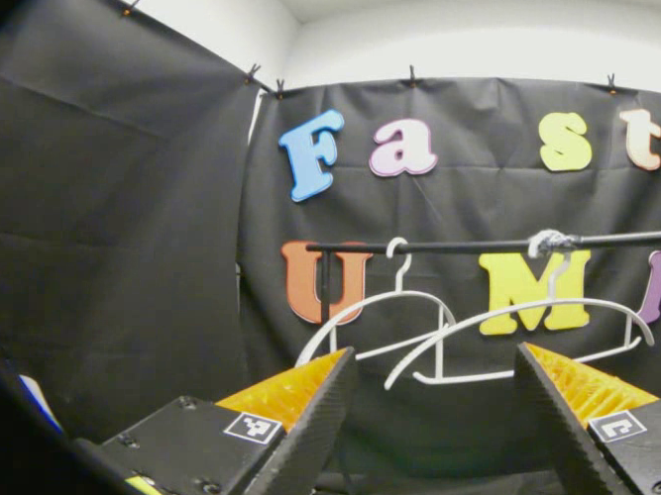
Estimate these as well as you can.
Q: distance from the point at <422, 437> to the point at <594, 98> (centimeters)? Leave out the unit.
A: 139.0
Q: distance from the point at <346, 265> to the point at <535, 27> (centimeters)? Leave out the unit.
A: 190.8
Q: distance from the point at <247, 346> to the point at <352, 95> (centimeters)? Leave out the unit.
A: 106.8
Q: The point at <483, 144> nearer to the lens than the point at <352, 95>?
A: Yep
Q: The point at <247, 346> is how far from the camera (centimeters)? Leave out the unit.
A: 103.3
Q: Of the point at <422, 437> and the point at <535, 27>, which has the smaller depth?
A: point at <422, 437>
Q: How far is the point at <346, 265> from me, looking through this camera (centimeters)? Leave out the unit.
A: 90.4
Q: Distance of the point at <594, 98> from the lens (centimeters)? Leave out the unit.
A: 66.3
